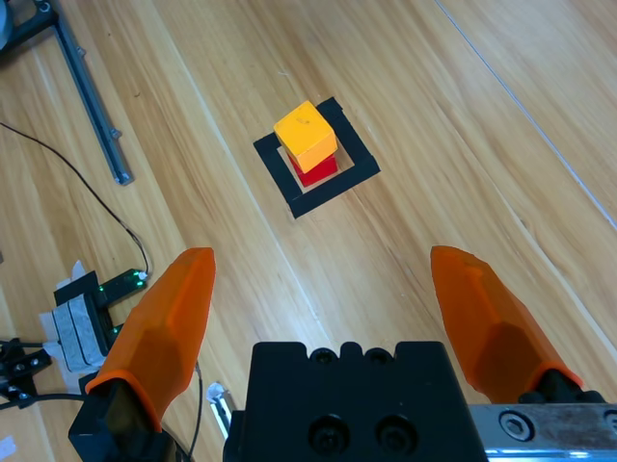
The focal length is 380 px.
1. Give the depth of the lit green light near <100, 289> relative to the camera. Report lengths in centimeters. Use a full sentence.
The camera is separated from the lit green light near <100, 289> by 40.5 cm.
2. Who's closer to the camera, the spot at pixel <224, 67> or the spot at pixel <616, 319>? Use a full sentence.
For the spot at pixel <224, 67> versus the spot at pixel <616, 319>, closer to the camera is the spot at pixel <616, 319>.
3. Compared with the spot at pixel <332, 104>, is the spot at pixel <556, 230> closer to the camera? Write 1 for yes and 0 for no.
1
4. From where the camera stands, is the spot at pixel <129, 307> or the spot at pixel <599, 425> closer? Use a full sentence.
The spot at pixel <129, 307> and the spot at pixel <599, 425> differ in depth, and the closer of them is the spot at pixel <599, 425>.
